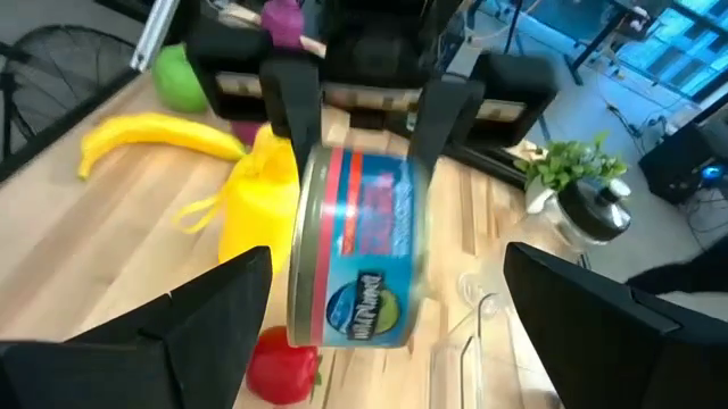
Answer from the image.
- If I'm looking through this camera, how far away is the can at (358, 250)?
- Looks like 12.0 cm.
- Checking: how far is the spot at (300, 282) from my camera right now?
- 12.1 cm or so.
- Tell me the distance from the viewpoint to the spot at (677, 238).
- Maybe 269.0 cm.
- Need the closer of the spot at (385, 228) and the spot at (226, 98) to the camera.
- It's the spot at (385, 228).
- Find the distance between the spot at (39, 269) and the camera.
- It's 32.5 cm away.
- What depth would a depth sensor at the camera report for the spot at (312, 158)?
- That's 13.3 cm.
